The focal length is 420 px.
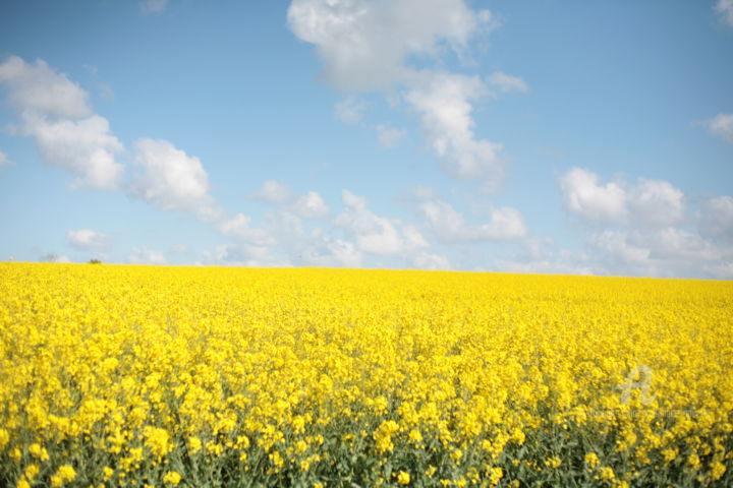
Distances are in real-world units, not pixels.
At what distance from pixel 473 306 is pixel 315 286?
10.3 m

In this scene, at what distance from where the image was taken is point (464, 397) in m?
6.14

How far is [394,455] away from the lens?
16.8ft

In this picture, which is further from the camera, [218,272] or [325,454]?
[218,272]

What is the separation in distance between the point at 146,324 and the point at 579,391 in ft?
27.0

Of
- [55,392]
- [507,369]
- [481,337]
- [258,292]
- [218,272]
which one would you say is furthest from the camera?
[218,272]

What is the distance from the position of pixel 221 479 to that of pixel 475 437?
322cm

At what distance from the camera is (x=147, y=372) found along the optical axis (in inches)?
256

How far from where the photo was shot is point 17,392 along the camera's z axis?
17.6ft

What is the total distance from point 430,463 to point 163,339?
16.9 ft

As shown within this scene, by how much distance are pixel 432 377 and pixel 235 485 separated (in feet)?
11.9

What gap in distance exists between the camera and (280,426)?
5516mm

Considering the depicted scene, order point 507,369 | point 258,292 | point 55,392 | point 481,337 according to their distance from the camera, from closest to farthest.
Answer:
point 55,392 → point 507,369 → point 481,337 → point 258,292

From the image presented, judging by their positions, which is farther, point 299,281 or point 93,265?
point 93,265

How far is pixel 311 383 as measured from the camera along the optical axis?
6215 mm

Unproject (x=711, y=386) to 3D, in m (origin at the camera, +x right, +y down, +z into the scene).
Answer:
(5.98, 2.48, 7.29)

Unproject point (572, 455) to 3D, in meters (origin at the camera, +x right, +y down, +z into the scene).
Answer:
(2.91, 3.00, 5.93)

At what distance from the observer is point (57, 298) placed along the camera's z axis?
35.6 ft

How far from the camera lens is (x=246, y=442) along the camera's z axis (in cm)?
456

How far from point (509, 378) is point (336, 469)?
3.35 metres

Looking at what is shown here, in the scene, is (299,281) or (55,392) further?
(299,281)

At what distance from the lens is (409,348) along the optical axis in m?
9.01

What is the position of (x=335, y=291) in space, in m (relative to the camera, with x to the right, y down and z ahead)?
(-1.58, 2.41, 21.42)
